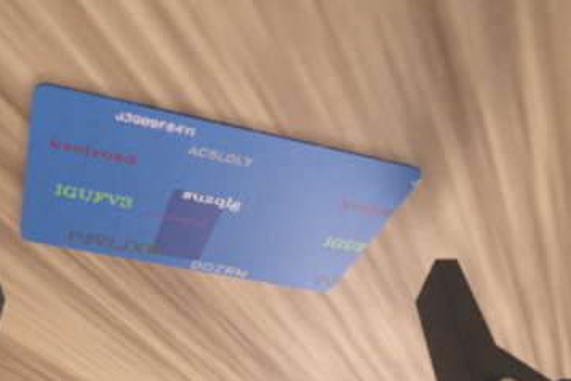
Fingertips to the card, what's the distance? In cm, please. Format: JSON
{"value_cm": 2.3}

